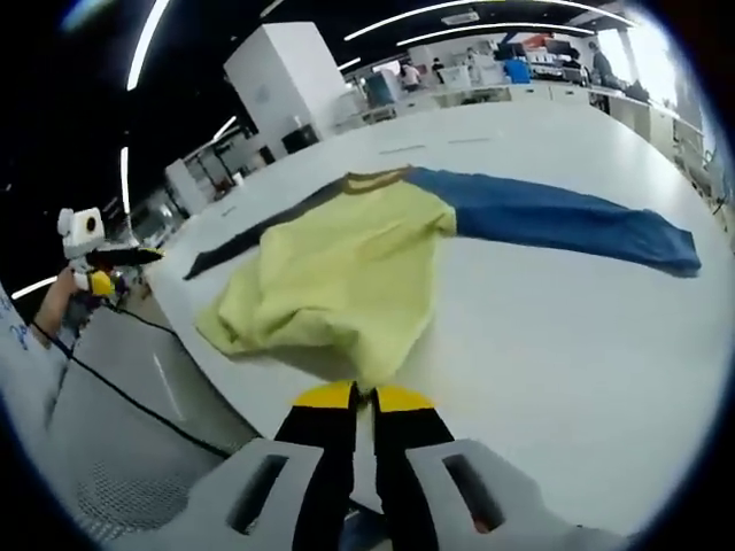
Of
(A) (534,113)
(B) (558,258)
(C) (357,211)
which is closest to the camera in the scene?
(B) (558,258)

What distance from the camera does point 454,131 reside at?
1.616 ft

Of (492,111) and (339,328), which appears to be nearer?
(339,328)

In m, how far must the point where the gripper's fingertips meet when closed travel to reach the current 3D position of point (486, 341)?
0.07

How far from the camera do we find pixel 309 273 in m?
0.23

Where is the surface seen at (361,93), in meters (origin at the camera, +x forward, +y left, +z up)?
(2.127, 0.014, 2.022)

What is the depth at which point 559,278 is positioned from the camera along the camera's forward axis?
0.14 metres

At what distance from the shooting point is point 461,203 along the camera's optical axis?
0.812 feet

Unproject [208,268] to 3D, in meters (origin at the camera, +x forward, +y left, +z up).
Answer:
(0.465, 0.343, 0.020)

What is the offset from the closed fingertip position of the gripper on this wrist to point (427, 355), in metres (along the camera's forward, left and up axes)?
(0.021, -0.031, 0.004)

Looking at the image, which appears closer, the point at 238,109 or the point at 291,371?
the point at 291,371

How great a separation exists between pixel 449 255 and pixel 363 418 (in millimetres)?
151

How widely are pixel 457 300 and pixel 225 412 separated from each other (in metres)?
0.23

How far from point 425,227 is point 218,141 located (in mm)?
7269

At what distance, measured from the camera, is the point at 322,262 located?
23.2 centimetres

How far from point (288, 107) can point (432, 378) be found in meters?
3.27

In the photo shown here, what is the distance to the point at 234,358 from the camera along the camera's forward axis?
0.721 feet

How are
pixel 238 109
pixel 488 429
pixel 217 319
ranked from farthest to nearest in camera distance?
pixel 238 109, pixel 217 319, pixel 488 429

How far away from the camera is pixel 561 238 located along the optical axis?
161mm

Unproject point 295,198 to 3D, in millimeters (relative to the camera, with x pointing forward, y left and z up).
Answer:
(539, 157, 186)

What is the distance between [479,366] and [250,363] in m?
0.20

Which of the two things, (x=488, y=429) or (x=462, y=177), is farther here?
(x=462, y=177)

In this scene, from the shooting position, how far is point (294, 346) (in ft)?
0.65

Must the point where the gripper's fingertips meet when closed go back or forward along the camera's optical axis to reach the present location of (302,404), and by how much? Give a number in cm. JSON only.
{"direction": "back", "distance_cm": 4.1}

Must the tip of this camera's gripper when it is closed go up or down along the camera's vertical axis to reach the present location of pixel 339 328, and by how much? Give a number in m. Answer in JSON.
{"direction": "up", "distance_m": 0.021}

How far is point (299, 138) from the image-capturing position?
8.063 feet

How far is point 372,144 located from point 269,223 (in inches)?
16.55
